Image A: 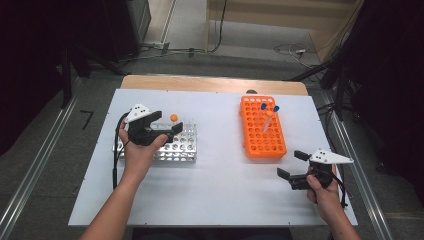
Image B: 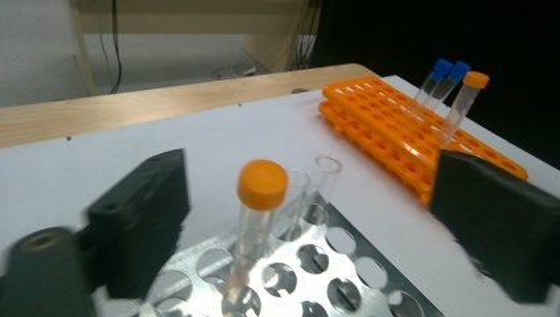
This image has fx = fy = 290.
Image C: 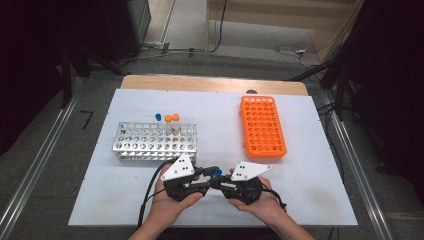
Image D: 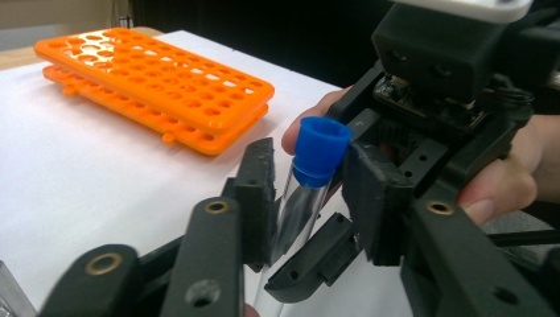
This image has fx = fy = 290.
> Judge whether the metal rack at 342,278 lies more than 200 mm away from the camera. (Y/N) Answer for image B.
N
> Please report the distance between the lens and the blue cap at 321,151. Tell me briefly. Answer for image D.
97 mm from the camera.
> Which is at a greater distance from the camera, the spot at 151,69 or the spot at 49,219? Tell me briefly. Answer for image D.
That's the spot at 151,69.
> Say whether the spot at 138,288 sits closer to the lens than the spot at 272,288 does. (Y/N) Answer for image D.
Y
